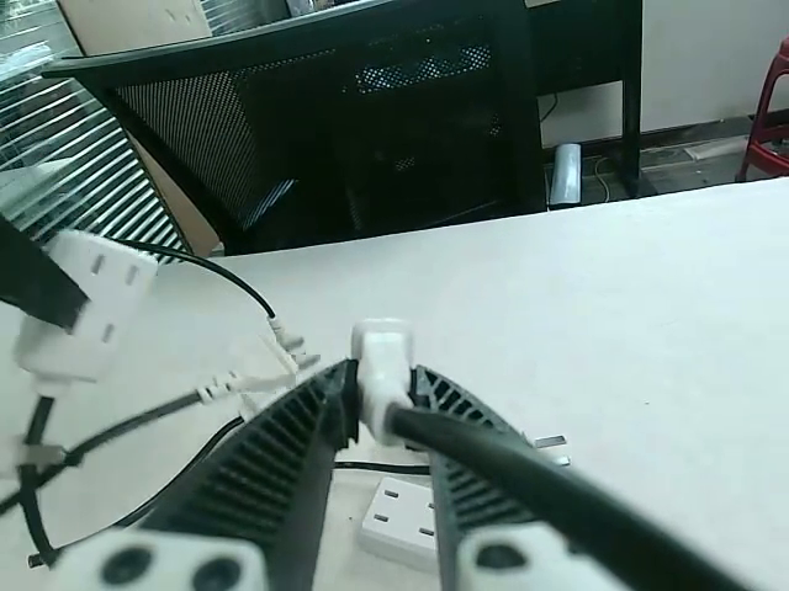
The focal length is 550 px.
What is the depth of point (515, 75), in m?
0.53
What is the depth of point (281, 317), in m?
0.43
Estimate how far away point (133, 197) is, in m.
1.09
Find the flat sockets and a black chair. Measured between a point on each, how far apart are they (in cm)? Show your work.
Flat sockets: pixel (401, 510), depth ≈ 25.2 cm
Black chair: pixel (369, 124), depth ≈ 59.3 cm
Difference across the image ≈ 28.2 cm
Depth difference = 59.3 − 25.2 = 34.1 cm
Distance = √(difference across the image² + depth difference²) = √(28.2² + 34.1²) = 44.2 cm
